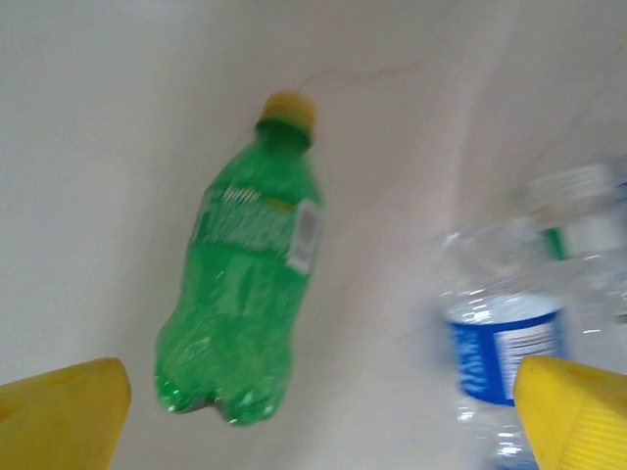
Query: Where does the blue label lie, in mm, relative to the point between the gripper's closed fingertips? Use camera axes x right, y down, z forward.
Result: (90, 17, 89)
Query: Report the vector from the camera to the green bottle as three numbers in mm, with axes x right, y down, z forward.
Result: (-28, 33, 159)
